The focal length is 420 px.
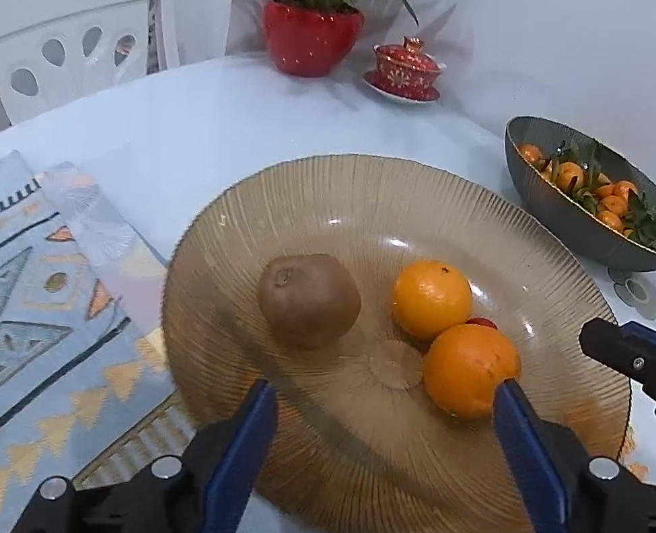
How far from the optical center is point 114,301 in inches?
9.62

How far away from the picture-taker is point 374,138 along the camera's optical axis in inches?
19.46

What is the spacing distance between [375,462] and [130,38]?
2.274 ft

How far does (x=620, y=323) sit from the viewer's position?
33.5 centimetres

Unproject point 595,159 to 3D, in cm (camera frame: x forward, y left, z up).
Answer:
(38.2, -29.2, 12.4)

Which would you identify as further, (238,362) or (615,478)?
(238,362)

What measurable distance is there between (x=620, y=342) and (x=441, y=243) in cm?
18.2

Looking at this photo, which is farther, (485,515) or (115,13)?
(115,13)

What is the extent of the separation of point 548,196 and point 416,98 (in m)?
0.291

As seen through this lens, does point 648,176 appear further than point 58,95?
No

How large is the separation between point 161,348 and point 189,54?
0.669 meters

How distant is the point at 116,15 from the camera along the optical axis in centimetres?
51.5

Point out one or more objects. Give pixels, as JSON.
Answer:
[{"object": "amber glass plate", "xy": [383, 214]}]

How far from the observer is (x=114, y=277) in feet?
0.845

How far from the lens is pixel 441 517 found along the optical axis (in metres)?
0.172

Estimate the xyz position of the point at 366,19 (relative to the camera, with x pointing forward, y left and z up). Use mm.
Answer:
(640, -54, 435)

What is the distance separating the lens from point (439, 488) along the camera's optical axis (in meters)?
0.197

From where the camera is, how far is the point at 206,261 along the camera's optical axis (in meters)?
0.228
